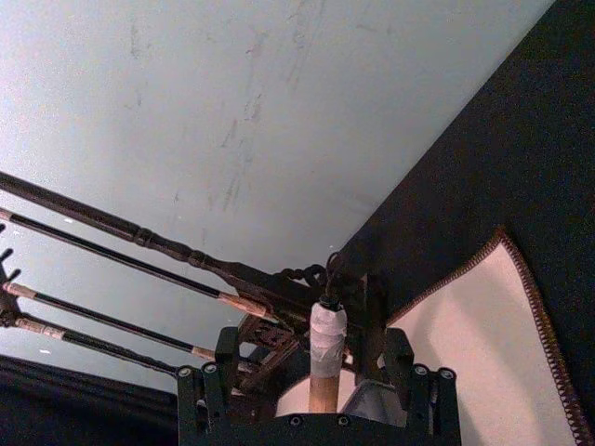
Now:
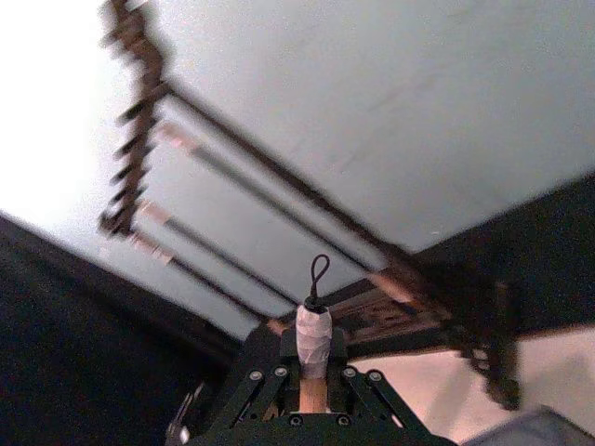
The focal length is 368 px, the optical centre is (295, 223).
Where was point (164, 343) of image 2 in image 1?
[131, 429]
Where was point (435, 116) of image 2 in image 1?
[276, 140]
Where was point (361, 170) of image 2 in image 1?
[240, 204]
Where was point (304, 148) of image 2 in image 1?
[183, 196]
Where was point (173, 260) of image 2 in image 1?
[65, 336]
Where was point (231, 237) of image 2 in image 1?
[159, 299]
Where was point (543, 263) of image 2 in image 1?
[397, 248]
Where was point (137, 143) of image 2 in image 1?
out of view
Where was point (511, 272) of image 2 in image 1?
[380, 264]
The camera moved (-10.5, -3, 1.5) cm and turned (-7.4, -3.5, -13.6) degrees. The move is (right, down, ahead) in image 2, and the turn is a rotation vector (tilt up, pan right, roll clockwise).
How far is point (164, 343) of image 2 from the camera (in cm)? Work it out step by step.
Same point in image 1: (131, 429)
Lens distortion: small
Corrected for the turn = (131, 429) rotated by (7.4, 3.5, 13.6) degrees = (130, 329)
Parallax in x = 130 − 164 = -34 px
Pixels from centre = 130 − 295 = -165 px
Depth = (focal length × move right − pixels from centre × move ahead) / parallax = (368 × (-10.5) − (-165) × 1.5) / (-34) = (-3864 − (-247.5)) / (-34) = -3616.5 / (-34) = 106.4 cm
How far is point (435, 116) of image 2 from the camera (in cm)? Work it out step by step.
Same point in image 1: (276, 140)
Lens distortion: small
Corrected for the turn = (276, 140) rotated by (7.4, 3.5, 13.6) degrees = (325, 89)
Parallax in x = 325 − 435 = -110 px
Pixels from centre = 325 − 295 = 30 px
Depth = (focal length × move right − pixels from centre × move ahead) / parallax = (368 × (-10.5) − 30 × 1.5) / (-110) = (-3864 − 45) / (-110) = -3909 / (-110) = 35.5 cm
